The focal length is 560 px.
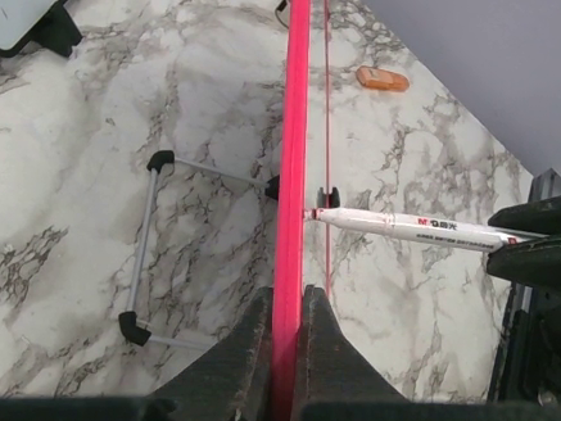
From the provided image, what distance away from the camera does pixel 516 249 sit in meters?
0.198

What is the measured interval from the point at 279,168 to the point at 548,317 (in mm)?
345

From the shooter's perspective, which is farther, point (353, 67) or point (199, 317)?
point (353, 67)

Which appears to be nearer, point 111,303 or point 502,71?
point 111,303

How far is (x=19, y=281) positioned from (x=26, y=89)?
15.0 centimetres

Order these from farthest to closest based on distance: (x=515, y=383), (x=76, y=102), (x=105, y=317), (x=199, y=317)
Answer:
1. (x=515, y=383)
2. (x=76, y=102)
3. (x=199, y=317)
4. (x=105, y=317)

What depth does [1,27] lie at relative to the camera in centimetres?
38.4

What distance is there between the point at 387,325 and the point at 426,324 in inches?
2.06

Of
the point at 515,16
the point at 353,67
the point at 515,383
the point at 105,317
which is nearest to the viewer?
the point at 105,317

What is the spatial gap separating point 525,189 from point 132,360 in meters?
0.615

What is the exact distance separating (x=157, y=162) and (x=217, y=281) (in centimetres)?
10.5

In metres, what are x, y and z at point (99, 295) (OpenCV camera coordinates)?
(-0.117, 0.056, 0.367)

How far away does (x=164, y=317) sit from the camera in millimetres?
383

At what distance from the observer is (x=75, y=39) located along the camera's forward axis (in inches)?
17.73

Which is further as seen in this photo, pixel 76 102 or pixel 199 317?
pixel 76 102

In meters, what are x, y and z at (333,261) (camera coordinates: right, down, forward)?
(0.048, 0.046, 0.495)

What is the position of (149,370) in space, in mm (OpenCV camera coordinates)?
(-84, 103, 360)

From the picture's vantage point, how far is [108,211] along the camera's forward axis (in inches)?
15.78

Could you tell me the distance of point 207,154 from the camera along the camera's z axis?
47.6 centimetres

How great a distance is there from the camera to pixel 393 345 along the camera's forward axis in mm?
483

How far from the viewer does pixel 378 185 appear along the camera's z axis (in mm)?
583

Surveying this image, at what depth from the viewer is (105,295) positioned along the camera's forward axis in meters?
0.369

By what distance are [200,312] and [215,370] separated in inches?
12.53
